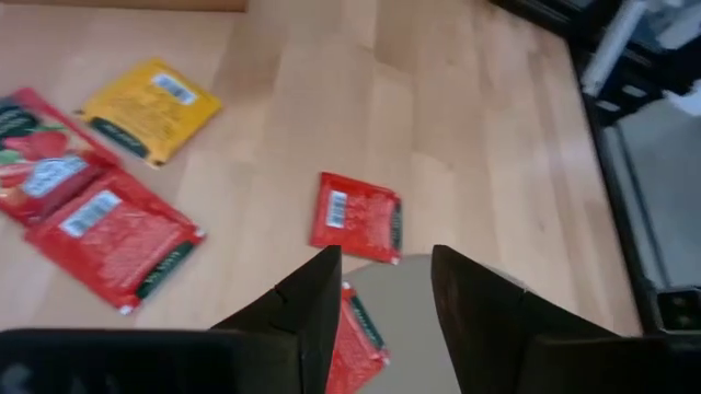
What's the distance from my viewpoint to the red sachets near (356,217)? (in meters) No need to be exact. 0.29
Sighting down the gripper, is the red sachets near (356,217) within 0.033 m of that line? Answer yes or no. no
